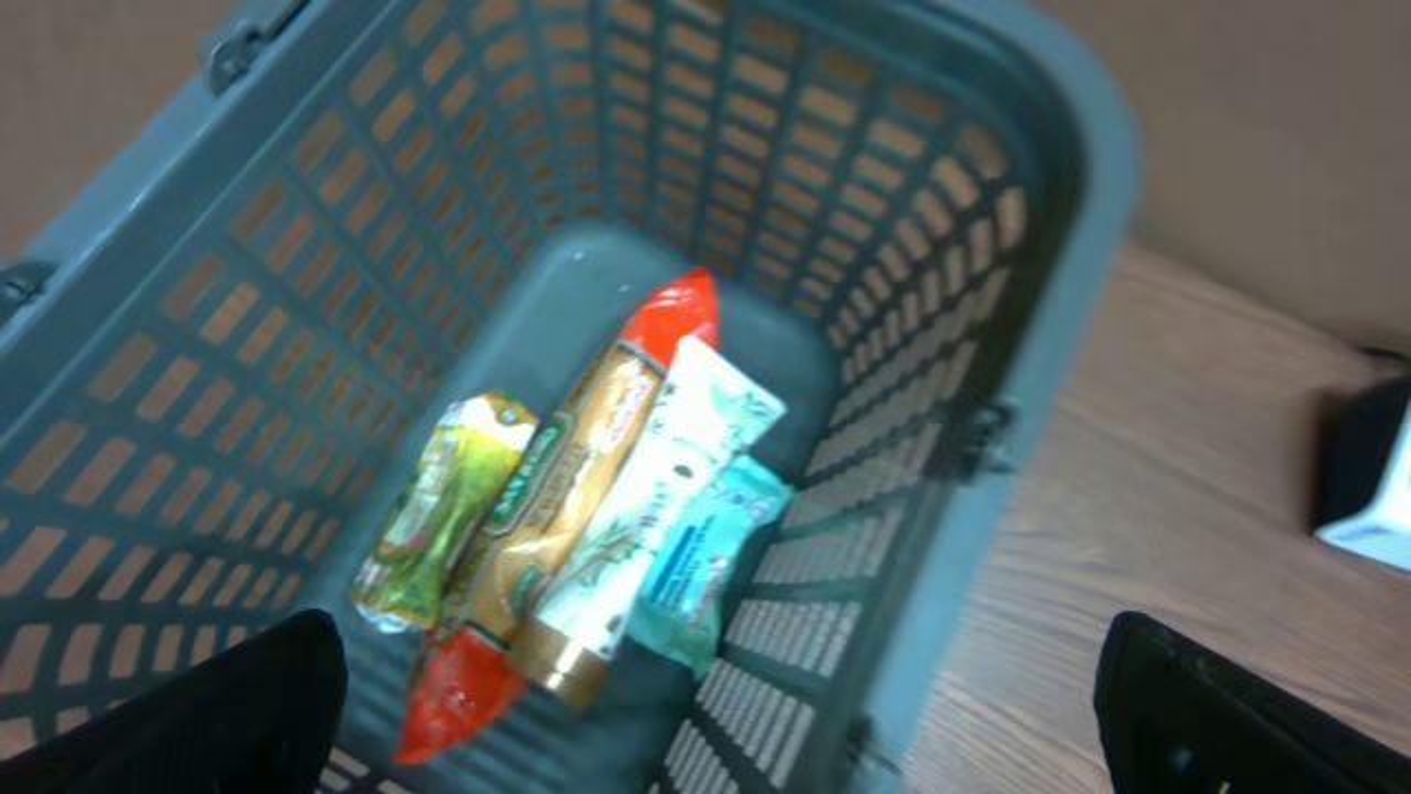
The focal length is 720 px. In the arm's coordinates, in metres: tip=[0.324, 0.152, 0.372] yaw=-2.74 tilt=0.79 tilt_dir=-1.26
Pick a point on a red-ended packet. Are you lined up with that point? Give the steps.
Red-ended packet: pixel (468, 687)
Where the gripper would land if it went straight down: (651, 643)
Offset right in the image ≈ -0.092 m
Offset up in the image ≈ -0.022 m
Image right, in the arm's axes = (cos(yaw), sin(yaw)) = (cos(-2.74), sin(-2.74)) = (-0.920, -0.391)
Image up, in the arm's axes = (-sin(yaw), cos(yaw)) = (0.391, -0.920)
Move = offset right × image right + offset up × image up = -0.092 × (-0.920, -0.391) + (-0.022) × (0.391, -0.920) = (0.076, 0.056) m
Target = tip + move = (0.324, 0.152) + (0.076, 0.056) = (0.400, 0.208) m
Length of the move = √(0.076² + 0.056²) = 0.094 m
Lined up (within 0.02 m)? 0.094 ≥ 0.02, so no
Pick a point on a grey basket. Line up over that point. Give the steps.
Grey basket: pixel (400, 208)
Where the gripper would land if it went straight down: (651, 643)
Offset right in the image ≈ -0.129 m
Offset up in the image ≈ 0.195 m
Image right, in the arm's axes = (cos(yaw), sin(yaw)) = (cos(-2.74), sin(-2.74)) = (-0.920, -0.391)
Image up, in the arm's axes = (-sin(yaw), cos(yaw)) = (0.391, -0.920)
Move = offset right × image right + offset up × image up = -0.129 × (-0.920, -0.391) + 0.195 × (0.391, -0.920) = (0.195, -0.129) m
Target = tip + move = (0.324, 0.152) + (0.195, -0.129) = (0.519, 0.023) m
Length of the move = √(0.195² + (-0.129)²) = 0.234 m
Lined up before moving (within 0.02 m)? 0.234 ≥ 0.02, so no
